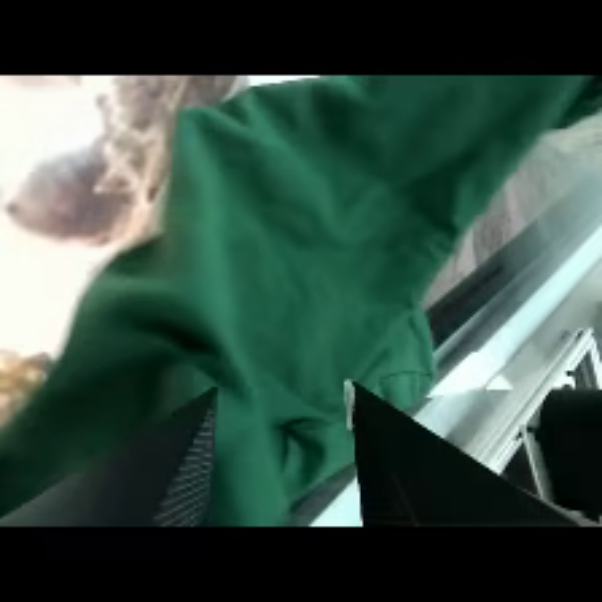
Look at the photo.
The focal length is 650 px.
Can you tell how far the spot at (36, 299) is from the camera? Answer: 35.7 centimeters
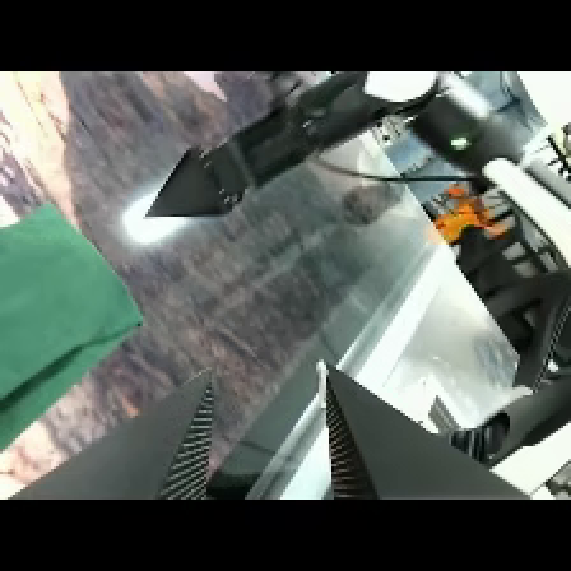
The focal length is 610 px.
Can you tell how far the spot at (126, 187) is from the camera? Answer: 65.9 centimeters
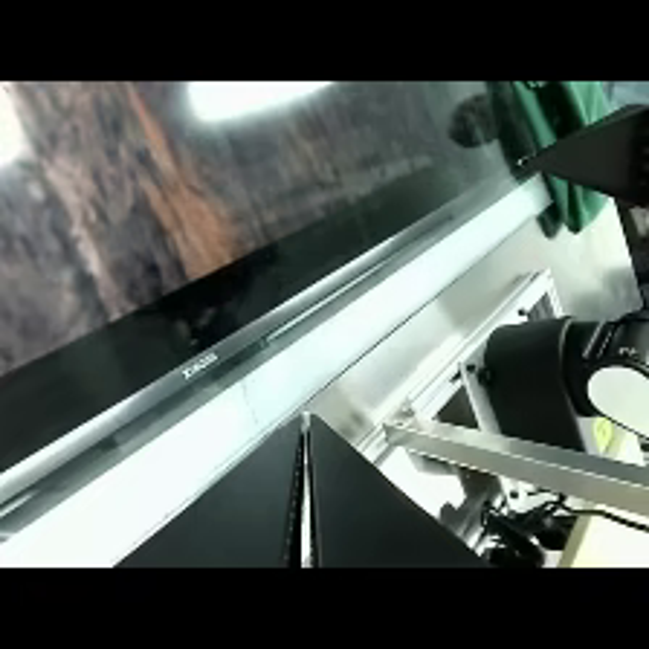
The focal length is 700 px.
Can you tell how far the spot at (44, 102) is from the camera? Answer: 35.5 centimeters
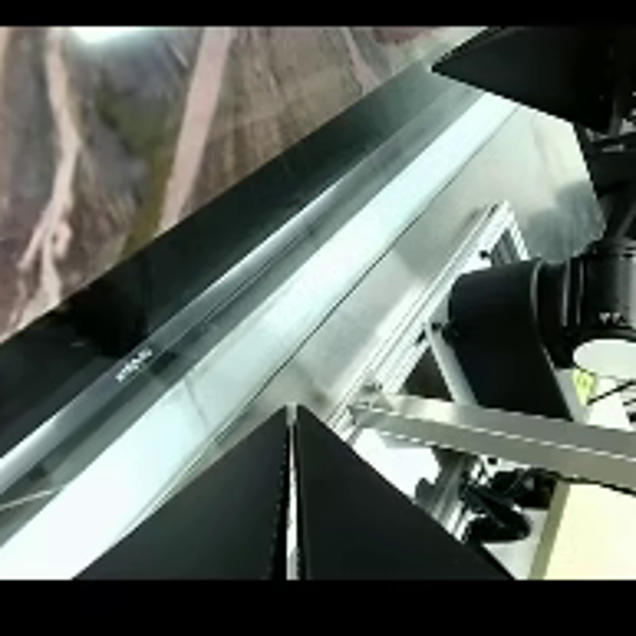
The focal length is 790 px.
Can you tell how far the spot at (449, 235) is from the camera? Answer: 73.0 centimeters
